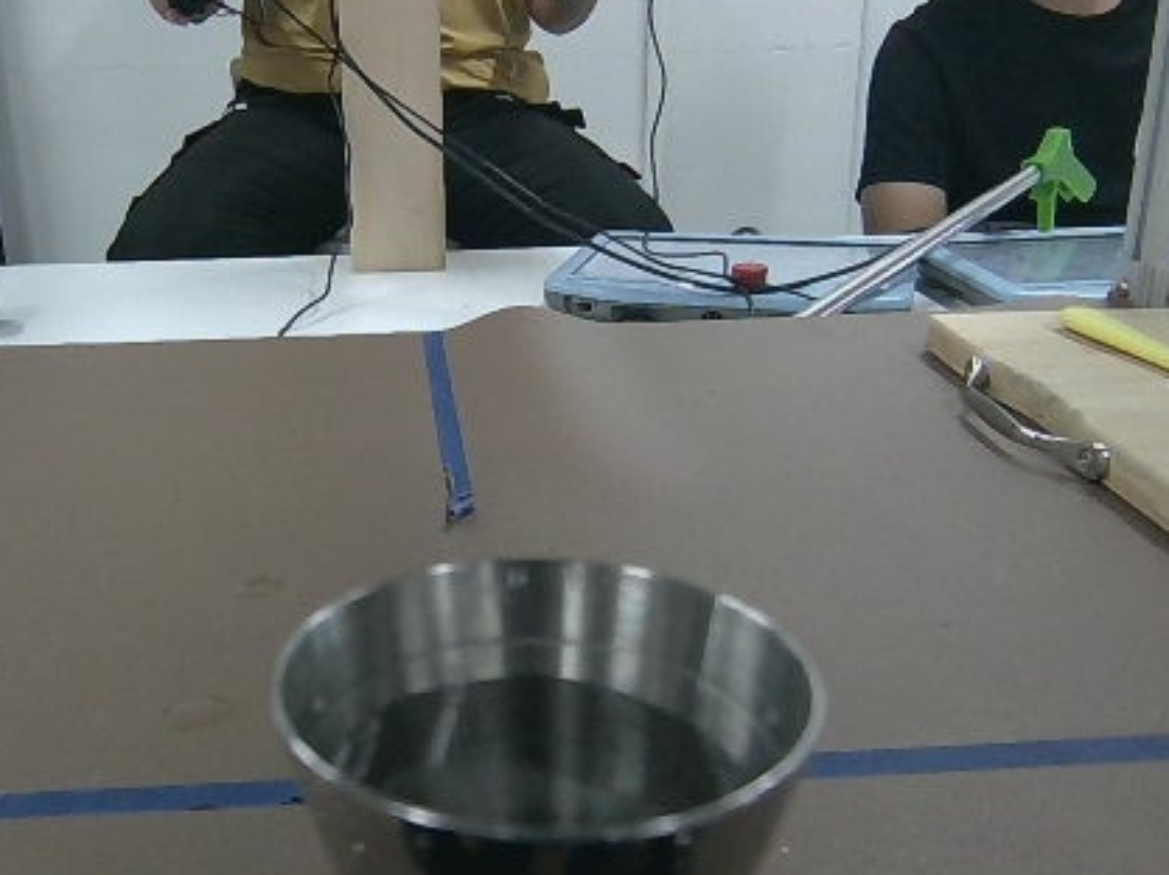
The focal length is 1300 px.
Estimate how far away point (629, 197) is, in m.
1.49
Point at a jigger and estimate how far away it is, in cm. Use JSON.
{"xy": [548, 750], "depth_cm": 20.2}
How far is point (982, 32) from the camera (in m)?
1.54
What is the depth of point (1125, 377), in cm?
53.0
